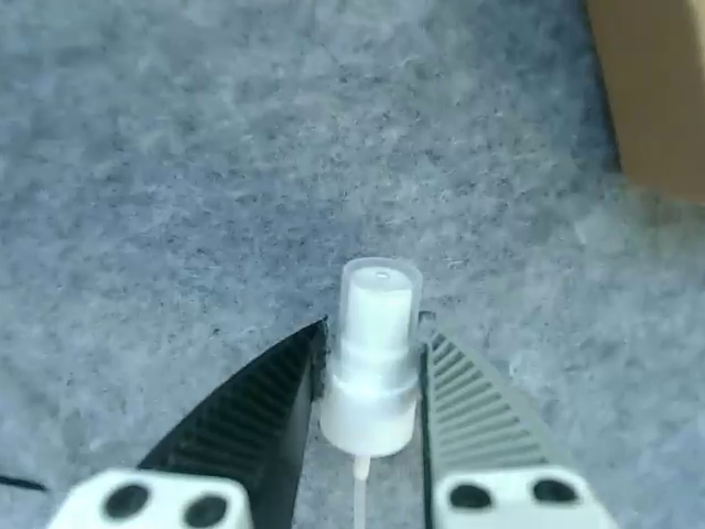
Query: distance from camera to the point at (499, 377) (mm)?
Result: 103 millimeters from the camera.
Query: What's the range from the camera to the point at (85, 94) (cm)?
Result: It's roughly 12.5 centimeters from the lens.
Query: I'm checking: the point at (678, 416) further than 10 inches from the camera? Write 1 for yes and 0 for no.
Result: 0
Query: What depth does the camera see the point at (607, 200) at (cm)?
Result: Depth: 12.3 centimeters.
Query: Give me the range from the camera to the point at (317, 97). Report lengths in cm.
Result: Roughly 12.1 centimeters.
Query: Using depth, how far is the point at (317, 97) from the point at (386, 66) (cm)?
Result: Roughly 1.8 centimeters.
